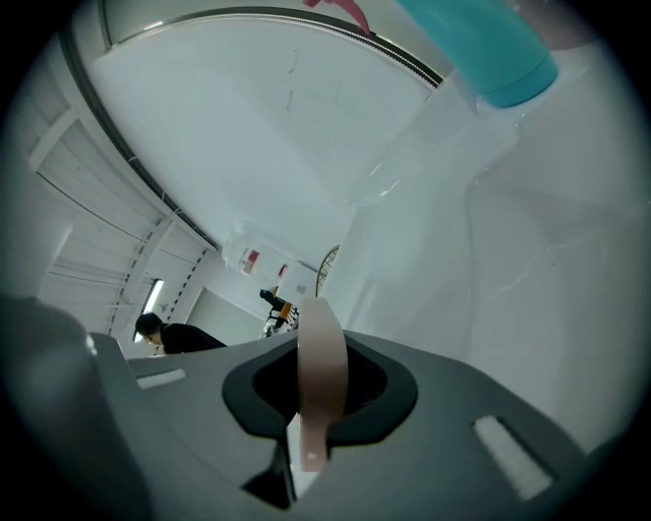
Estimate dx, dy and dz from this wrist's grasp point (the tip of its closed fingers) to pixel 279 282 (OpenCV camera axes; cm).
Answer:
(-33.5, 13.0, 94.0)

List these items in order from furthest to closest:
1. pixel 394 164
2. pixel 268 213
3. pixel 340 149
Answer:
pixel 268 213, pixel 340 149, pixel 394 164

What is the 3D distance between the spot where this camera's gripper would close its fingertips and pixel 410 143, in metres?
0.261

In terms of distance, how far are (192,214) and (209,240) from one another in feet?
5.438

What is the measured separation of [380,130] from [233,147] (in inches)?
16.29

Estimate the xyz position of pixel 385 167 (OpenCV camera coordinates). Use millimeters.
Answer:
(97, -151, 231)

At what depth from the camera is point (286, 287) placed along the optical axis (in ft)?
3.267

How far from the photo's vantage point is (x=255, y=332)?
348.9 cm

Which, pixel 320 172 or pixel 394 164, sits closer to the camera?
pixel 394 164

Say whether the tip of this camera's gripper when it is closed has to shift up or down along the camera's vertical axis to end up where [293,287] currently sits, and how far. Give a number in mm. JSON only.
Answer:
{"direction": "down", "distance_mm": 155}

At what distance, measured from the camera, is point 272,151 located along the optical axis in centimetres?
32.7

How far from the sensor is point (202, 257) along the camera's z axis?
3195mm

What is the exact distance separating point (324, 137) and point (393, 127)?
0.419ft

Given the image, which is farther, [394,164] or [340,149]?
[340,149]

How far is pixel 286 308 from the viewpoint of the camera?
110.86 inches

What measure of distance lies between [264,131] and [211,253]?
4076 millimetres

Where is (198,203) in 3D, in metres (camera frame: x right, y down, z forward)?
(-1.054, -0.437, 1.004)

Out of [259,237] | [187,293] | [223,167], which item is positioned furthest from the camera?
[187,293]

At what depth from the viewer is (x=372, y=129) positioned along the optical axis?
0.203 m

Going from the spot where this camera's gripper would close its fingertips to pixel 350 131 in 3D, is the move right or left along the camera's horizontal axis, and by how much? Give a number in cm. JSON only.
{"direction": "right", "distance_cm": 4.6}

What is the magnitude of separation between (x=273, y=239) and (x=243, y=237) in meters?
0.261

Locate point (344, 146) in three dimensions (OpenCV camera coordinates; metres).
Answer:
(0.031, -0.207, 0.251)

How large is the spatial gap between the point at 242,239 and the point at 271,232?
322 millimetres

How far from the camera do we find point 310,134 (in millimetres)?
255

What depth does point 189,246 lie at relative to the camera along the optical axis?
253.8cm

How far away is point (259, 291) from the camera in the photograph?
3487 millimetres

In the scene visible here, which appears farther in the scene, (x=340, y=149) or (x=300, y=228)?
(x=300, y=228)
